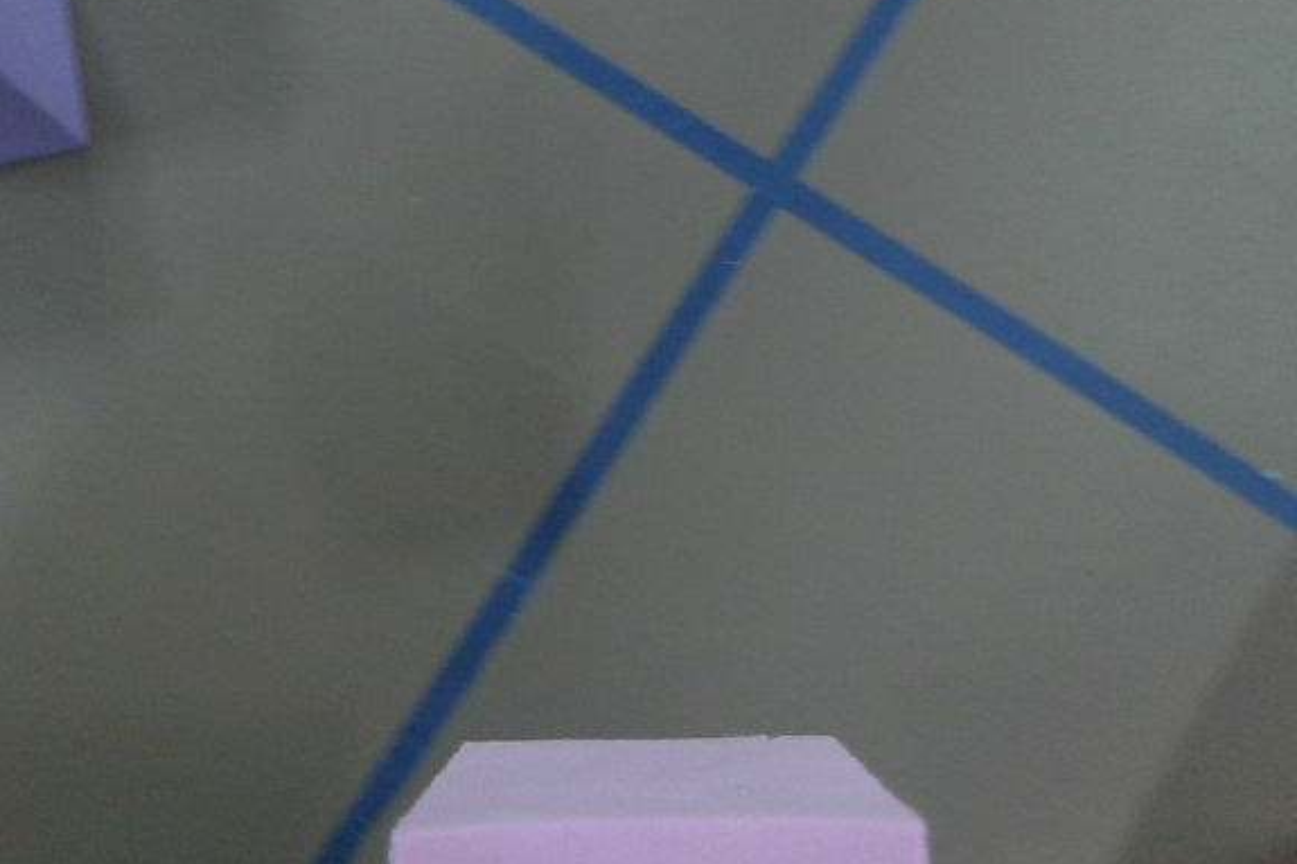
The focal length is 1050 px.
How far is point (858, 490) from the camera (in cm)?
30.5
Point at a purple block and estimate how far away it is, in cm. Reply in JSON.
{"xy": [628, 820], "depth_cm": 12.5}
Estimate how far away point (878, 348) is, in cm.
30.9
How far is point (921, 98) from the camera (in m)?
0.317
